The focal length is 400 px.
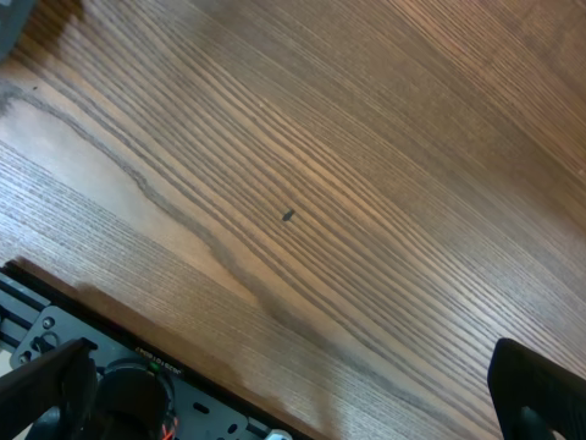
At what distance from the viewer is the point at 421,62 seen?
1.074 feet

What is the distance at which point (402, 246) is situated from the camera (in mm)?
358

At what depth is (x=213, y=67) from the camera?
0.315 m

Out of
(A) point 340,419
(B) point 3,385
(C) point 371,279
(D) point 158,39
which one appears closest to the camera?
(B) point 3,385

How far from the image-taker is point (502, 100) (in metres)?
0.340

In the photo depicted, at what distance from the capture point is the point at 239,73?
0.317 meters

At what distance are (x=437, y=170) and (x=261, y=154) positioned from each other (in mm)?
154

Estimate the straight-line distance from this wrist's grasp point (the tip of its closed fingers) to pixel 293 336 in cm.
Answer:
28.3

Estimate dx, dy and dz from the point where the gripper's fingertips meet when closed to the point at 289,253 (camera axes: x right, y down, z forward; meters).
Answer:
(-0.002, -0.004, 0.256)

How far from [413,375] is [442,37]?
1.017ft

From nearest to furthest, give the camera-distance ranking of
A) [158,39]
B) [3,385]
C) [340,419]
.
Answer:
[3,385] < [158,39] < [340,419]

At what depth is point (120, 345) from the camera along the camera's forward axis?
0.329m

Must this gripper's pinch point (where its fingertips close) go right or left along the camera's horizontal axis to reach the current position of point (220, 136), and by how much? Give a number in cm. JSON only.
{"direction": "left", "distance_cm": 5.9}

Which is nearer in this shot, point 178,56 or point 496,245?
point 178,56

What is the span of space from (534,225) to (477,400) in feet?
0.607

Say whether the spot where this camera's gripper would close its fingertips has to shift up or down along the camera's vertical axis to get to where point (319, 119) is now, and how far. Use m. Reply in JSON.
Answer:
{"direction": "up", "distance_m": 0.118}

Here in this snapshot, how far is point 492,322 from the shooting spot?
38.2 centimetres

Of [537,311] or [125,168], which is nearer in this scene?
[125,168]

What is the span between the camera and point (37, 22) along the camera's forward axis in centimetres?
29.8

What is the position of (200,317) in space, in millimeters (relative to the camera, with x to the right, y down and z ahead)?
(-83, 87, 357)

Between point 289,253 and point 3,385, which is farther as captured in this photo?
point 289,253

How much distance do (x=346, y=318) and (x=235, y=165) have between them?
0.565ft

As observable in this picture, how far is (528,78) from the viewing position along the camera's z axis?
1.109ft

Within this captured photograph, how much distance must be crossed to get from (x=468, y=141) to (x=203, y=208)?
236 mm

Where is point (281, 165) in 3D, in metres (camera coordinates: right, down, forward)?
(-0.010, -0.046, 0.335)

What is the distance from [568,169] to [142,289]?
0.397 m

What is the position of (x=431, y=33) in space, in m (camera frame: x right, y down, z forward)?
(0.114, -0.153, 0.323)
